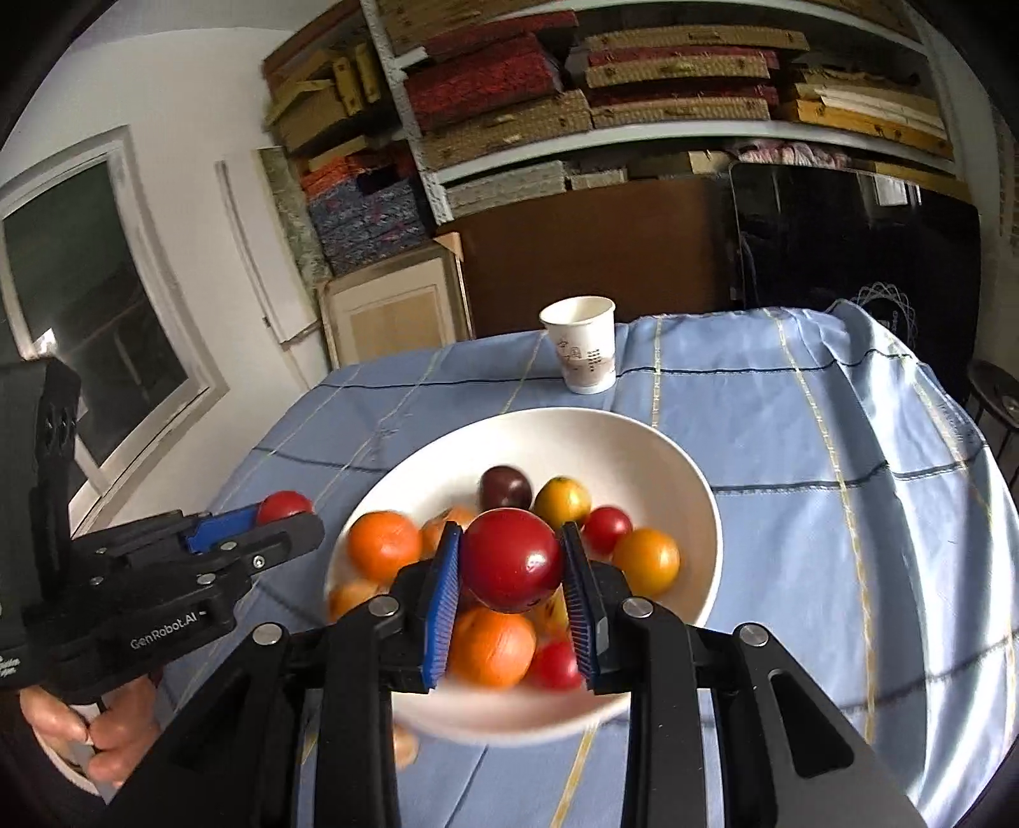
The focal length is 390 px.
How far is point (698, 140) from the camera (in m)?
0.83
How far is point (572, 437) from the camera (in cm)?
31.2
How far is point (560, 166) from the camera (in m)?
0.99
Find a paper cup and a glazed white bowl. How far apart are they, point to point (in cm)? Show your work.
Paper cup: pixel (581, 344), depth ≈ 35.6 cm
Glazed white bowl: pixel (676, 472), depth ≈ 24.1 cm
Offset in the image plane ≈ 11.6 cm
Depth offset = 35.6 - 24.1 = 11.5 cm
Total distance = √(offset in the image plane² + depth offset²) = √(11.6² + 11.5²) = 16.3 cm
